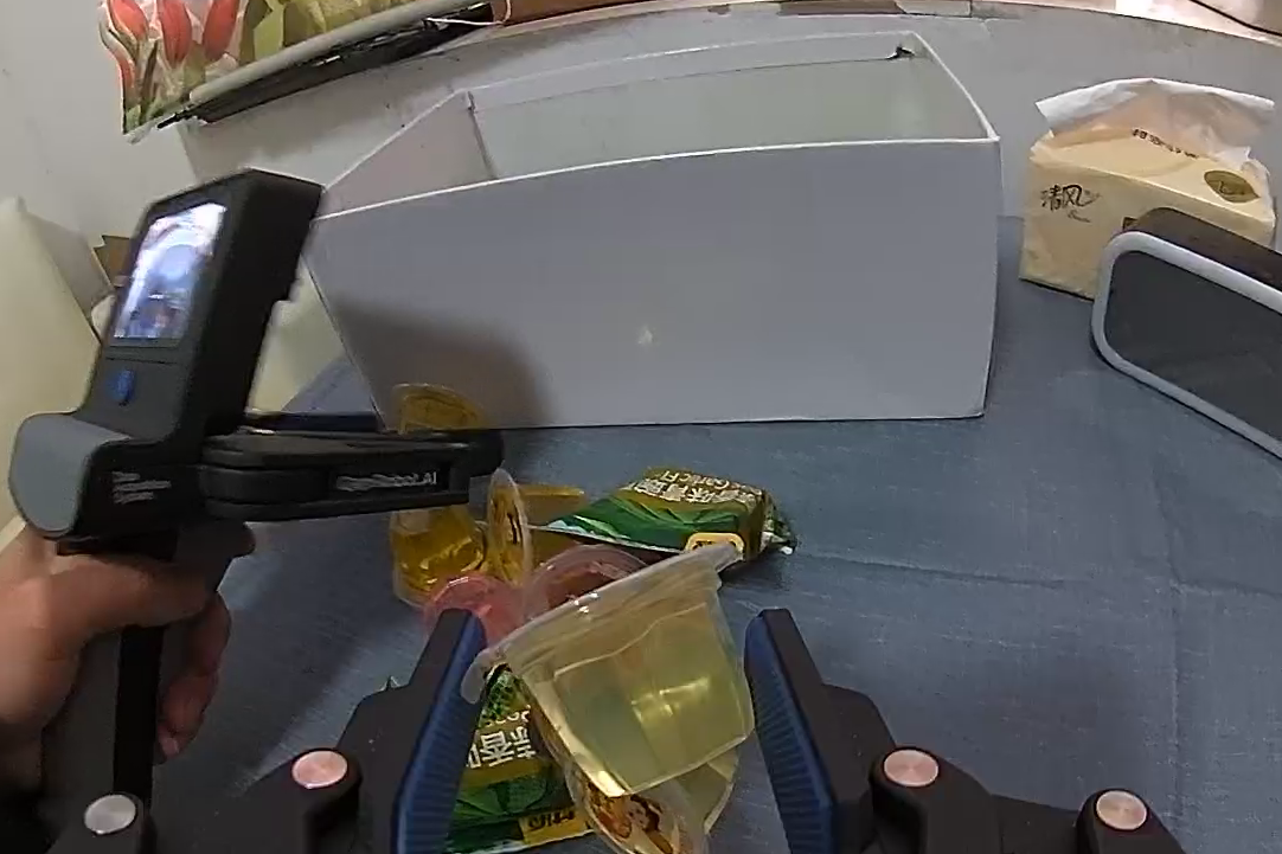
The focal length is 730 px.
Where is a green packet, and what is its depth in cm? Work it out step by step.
Location: (671, 509)
Endpoints: (580, 507), (784, 517)
Size in the image = √((784 − 580)² + (517 − 507)²) = 204 px
True size ≈ 6.8 cm
Distance from the camera = focal length × true size / size in the image = 730 × 6.8 / 204 = 24.3 cm
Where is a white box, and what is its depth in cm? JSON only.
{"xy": [711, 231], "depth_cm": 24.6}
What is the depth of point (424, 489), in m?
0.22
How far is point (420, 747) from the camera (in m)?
0.08
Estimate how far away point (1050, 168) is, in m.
0.29
